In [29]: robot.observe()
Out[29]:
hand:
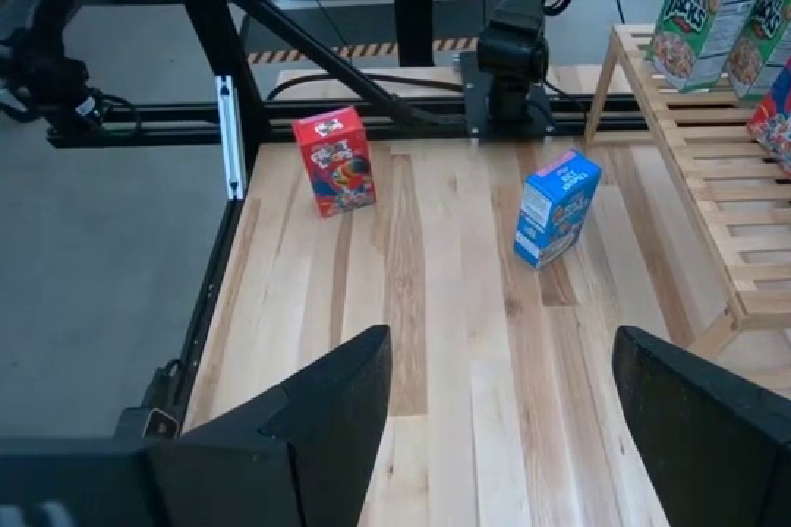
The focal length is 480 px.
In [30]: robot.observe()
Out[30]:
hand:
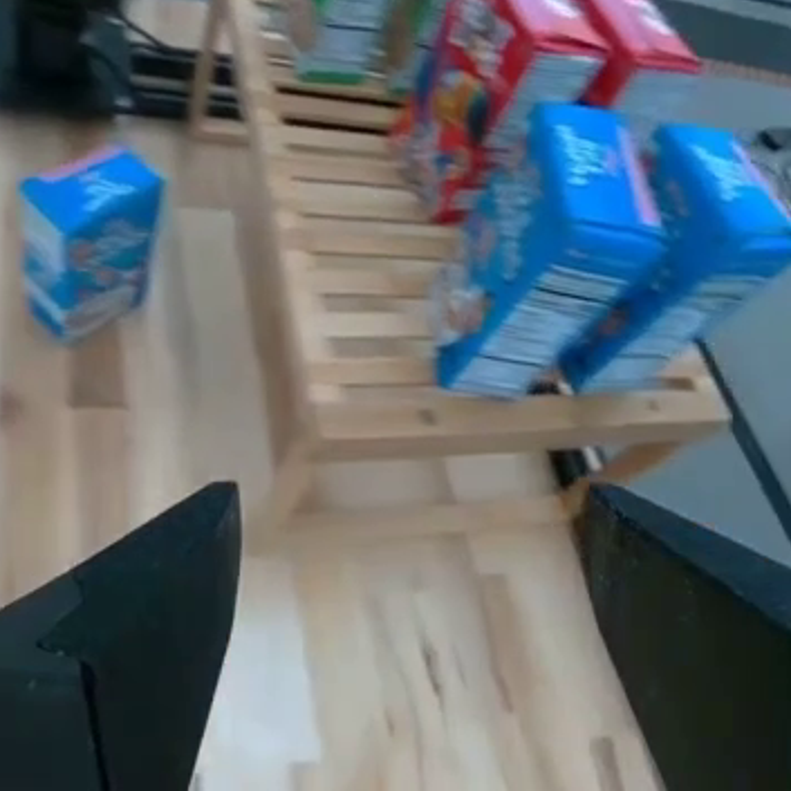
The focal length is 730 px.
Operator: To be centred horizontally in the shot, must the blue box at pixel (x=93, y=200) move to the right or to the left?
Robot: right
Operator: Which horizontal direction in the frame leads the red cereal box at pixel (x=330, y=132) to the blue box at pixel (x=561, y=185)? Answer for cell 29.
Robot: right
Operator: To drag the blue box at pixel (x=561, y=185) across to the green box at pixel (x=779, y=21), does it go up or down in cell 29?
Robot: up
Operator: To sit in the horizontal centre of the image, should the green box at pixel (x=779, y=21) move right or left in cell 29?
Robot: left
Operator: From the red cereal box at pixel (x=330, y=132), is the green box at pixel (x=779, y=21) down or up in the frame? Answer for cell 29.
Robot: up
